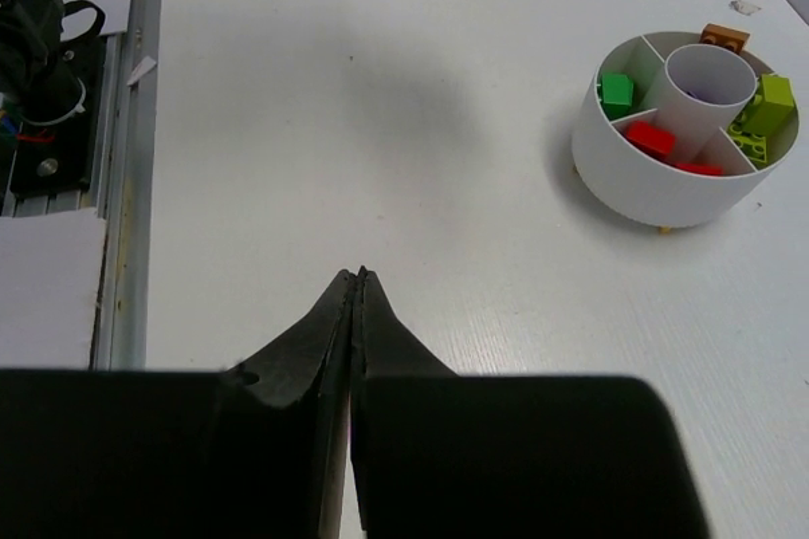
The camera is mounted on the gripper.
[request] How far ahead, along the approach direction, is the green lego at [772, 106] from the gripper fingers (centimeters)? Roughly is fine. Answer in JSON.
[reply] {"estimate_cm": 23}
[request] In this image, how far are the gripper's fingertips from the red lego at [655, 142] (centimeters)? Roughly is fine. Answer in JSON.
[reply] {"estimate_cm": 32}
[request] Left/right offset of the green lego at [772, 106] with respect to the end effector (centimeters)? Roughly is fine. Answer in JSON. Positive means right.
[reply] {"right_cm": 29}
